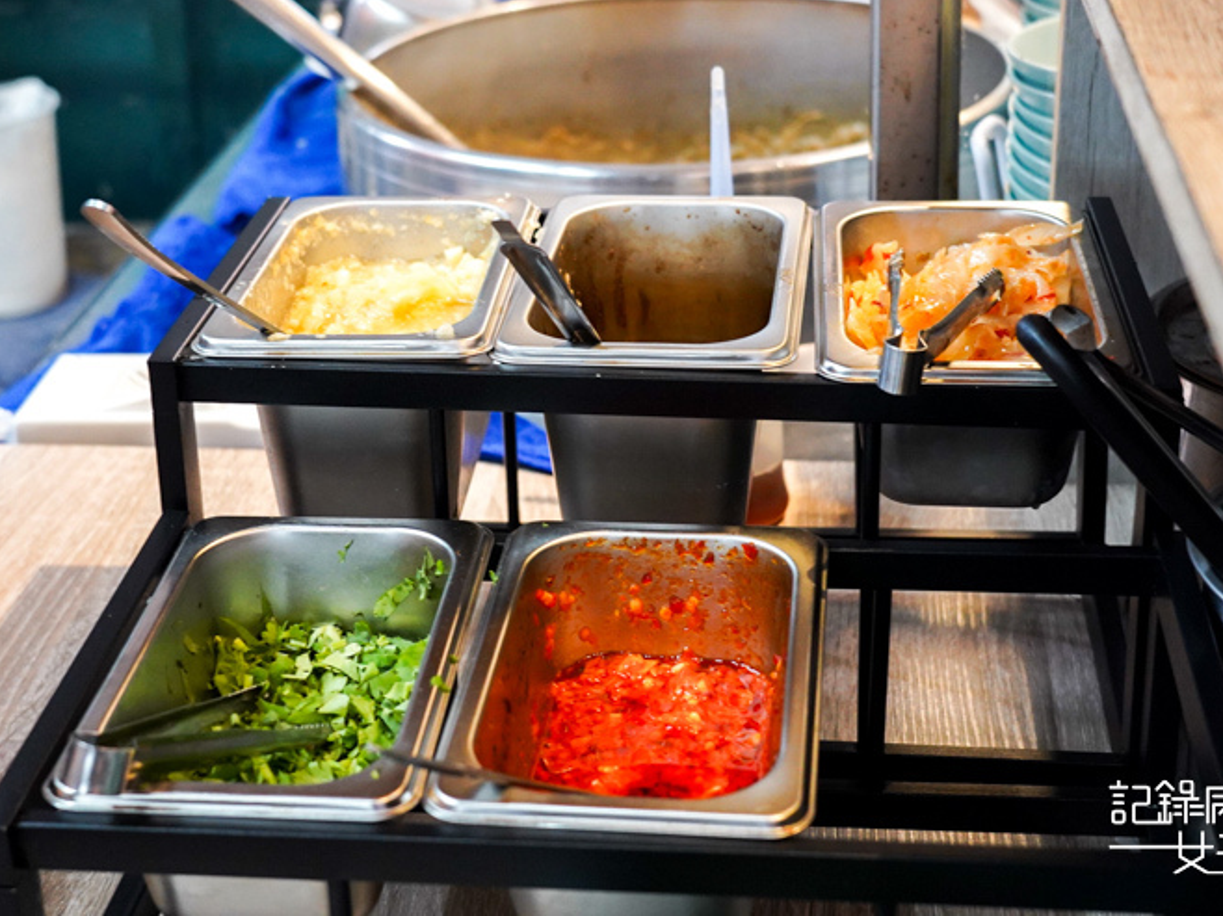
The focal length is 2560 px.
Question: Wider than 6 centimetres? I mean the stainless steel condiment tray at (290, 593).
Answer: yes

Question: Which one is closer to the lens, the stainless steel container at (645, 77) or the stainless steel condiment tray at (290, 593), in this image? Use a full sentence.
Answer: In this photo, of the stainless steel container at (645, 77) and the stainless steel condiment tray at (290, 593), the one closer to the camera is the stainless steel condiment tray.

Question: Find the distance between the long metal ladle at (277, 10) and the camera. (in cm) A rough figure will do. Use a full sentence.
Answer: Measured from the camera, the long metal ladle at (277, 10) is 156 centimetres away.

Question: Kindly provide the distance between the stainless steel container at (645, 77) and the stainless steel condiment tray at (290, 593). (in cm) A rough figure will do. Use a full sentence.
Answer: The stainless steel container at (645, 77) and the stainless steel condiment tray at (290, 593) are 87 centimetres apart.

